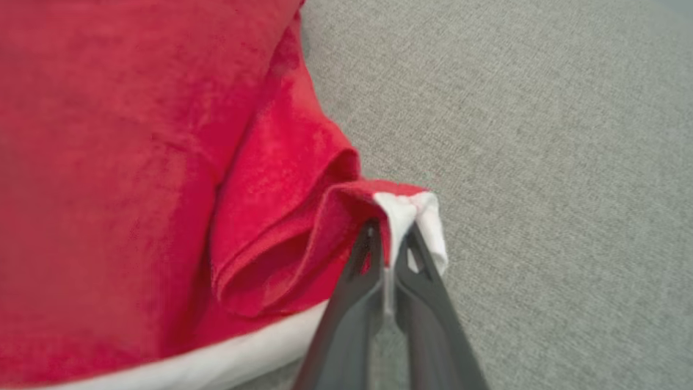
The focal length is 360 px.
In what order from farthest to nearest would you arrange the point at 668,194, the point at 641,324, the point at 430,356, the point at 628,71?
the point at 628,71, the point at 668,194, the point at 641,324, the point at 430,356

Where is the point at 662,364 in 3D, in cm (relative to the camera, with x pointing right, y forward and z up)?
(10.3, 10.7, -5.5)

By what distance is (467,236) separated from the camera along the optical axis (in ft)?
0.40

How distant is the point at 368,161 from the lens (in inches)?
5.27

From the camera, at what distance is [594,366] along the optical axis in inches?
4.17

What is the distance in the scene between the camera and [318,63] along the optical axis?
156 millimetres

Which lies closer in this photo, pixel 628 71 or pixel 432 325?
pixel 432 325

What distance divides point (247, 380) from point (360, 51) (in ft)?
0.44

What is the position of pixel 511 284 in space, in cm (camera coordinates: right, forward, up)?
(5.5, 11.6, -3.0)

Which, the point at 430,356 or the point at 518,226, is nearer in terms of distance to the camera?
the point at 430,356

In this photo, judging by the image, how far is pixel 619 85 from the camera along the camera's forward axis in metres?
0.17

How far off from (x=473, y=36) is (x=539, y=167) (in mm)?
77

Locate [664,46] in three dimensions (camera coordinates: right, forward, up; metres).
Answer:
(0.189, 0.196, 0.089)

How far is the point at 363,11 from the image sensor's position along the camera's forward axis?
0.573 ft

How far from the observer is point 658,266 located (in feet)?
0.40

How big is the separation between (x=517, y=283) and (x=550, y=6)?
172 millimetres

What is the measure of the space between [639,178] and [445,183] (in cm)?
8.6

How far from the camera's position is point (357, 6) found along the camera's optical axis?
176 millimetres

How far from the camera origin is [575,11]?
0.20 meters

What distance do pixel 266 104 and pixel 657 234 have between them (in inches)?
5.99

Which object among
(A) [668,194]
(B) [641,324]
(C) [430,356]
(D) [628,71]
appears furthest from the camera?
(D) [628,71]

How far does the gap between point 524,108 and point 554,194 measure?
4.3cm

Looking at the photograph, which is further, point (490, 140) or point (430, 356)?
point (490, 140)
